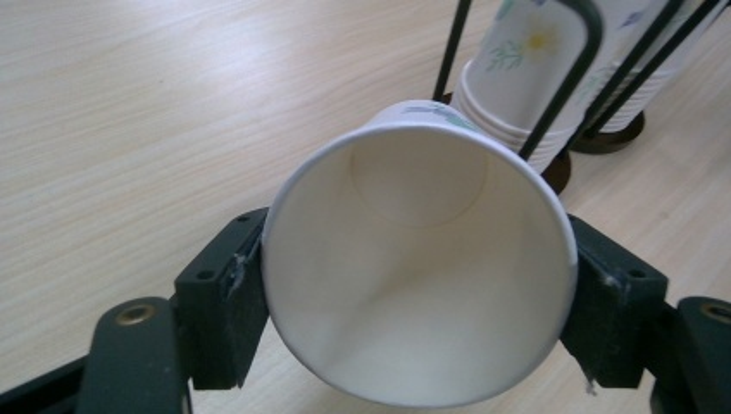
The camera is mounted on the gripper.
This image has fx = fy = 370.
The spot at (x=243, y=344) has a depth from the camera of 7 cm.
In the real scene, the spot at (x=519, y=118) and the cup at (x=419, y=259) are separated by 12 cm, point to point.
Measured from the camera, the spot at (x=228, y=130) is 25 cm away.
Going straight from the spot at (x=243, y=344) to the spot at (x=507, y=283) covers 6 cm.
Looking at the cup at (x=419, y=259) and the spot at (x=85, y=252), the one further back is the spot at (x=85, y=252).
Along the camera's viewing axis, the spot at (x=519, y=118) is 19 cm out.
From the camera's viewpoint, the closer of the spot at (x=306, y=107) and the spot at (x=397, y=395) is the spot at (x=397, y=395).
